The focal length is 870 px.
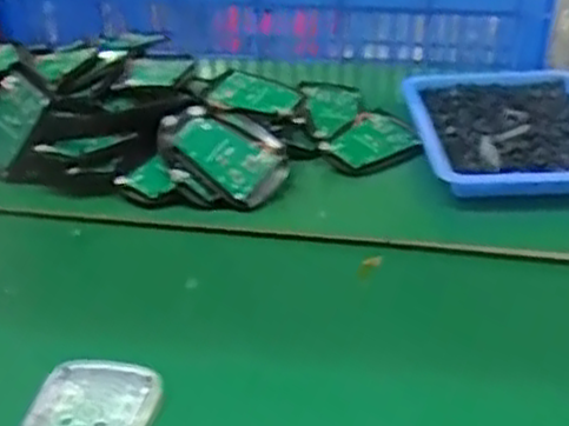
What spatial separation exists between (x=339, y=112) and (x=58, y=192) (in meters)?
0.29

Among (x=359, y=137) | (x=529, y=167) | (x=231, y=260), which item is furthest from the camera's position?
(x=359, y=137)

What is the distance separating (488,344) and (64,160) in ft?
1.24

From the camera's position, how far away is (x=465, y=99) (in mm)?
858

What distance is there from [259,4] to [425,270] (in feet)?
1.59

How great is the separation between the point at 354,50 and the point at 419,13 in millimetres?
85

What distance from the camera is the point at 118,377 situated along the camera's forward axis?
0.53 metres

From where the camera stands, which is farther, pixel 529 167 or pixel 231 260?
pixel 529 167

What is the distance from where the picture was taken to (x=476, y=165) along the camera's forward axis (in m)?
0.74

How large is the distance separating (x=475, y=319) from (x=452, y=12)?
1.446ft

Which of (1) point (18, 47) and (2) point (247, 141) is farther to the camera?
(1) point (18, 47)

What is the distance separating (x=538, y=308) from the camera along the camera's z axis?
0.67m

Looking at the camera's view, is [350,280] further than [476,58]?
No

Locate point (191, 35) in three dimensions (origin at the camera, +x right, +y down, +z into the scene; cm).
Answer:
(-11.4, -21.7, 107.3)

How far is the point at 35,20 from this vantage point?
44.12 inches

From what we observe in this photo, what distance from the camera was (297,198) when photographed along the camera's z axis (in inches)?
29.24

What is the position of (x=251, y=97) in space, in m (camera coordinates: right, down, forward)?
(-0.032, -0.110, 0.835)

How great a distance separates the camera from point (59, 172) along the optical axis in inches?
28.76

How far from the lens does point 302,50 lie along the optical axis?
41.24 inches

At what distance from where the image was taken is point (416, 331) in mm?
675

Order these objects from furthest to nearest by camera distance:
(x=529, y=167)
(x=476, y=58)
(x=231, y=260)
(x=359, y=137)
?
(x=476, y=58) > (x=359, y=137) > (x=529, y=167) > (x=231, y=260)

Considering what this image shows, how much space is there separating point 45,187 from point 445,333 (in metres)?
0.36

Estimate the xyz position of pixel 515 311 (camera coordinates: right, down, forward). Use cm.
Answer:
(17.8, 7.6, 67.3)
